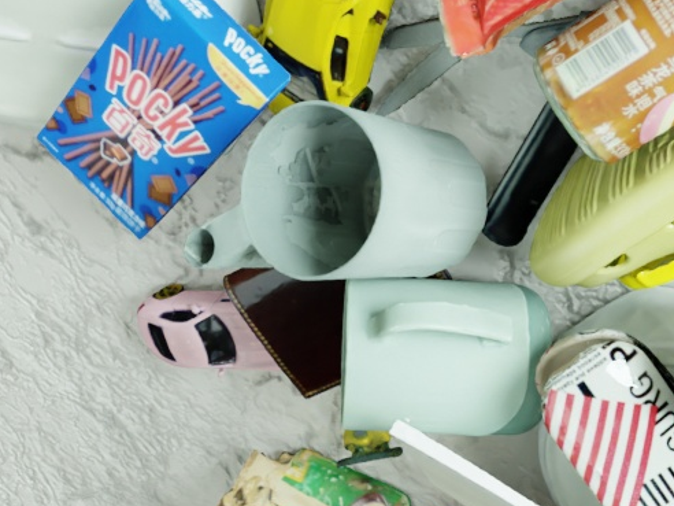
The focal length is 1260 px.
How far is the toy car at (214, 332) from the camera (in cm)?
80.0
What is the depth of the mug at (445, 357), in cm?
65.6
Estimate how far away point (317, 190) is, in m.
0.591
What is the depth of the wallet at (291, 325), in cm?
72.4
